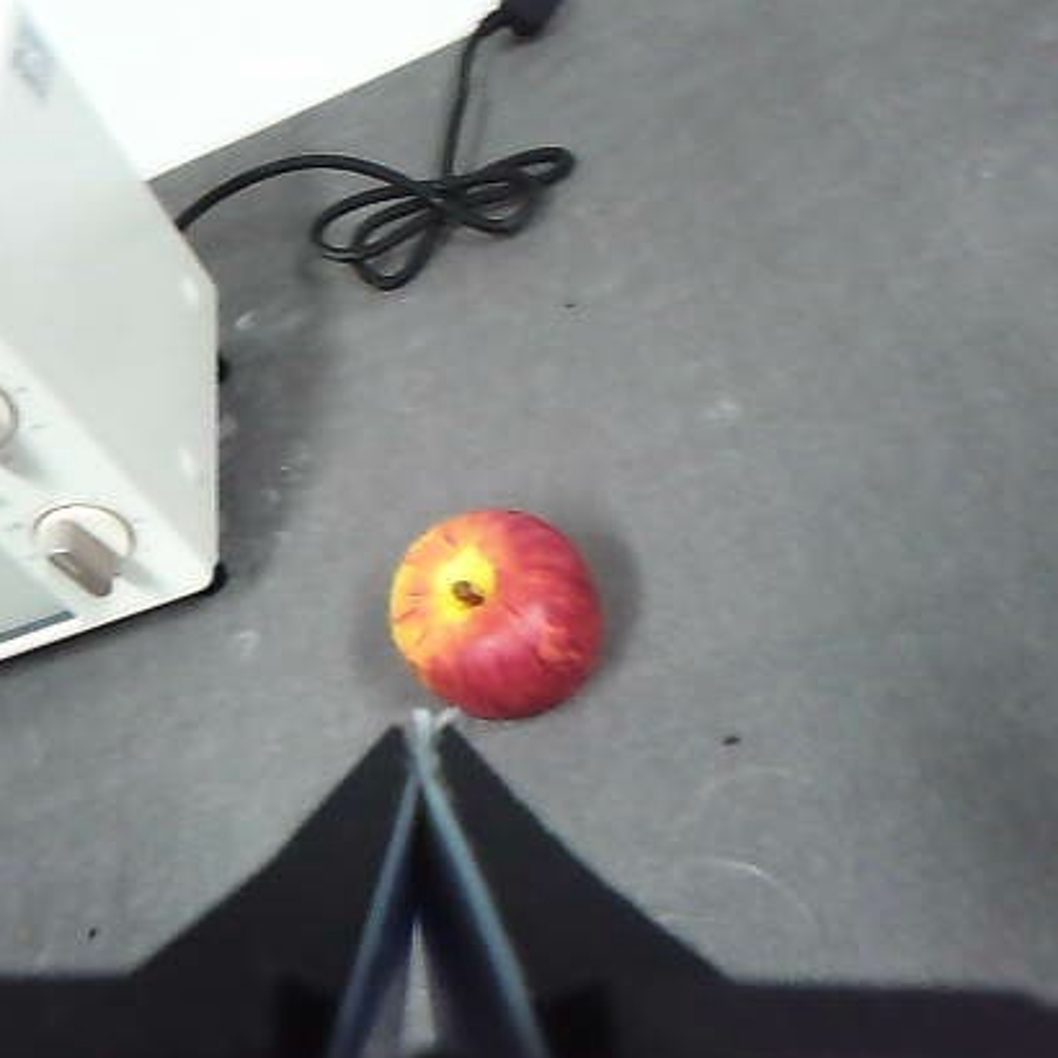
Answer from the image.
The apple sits 391 millimeters from the camera.
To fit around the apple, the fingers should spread 76 millimeters.
